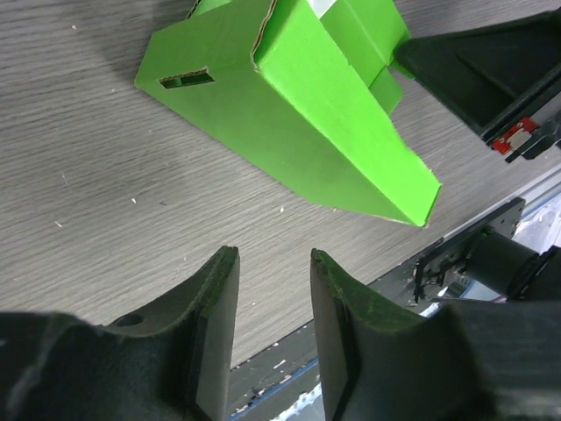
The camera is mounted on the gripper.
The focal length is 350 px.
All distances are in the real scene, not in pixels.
Find the distance between the spot at (x=98, y=216) and the spot at (x=385, y=372). 156 millimeters
distance from camera to the spot at (x=98, y=216)? 167 millimeters
Please report the distance between the lens and the spot at (x=385, y=372). 55 millimeters
What's the distance from my viewpoint to the spot at (x=537, y=52)? 172 millimeters
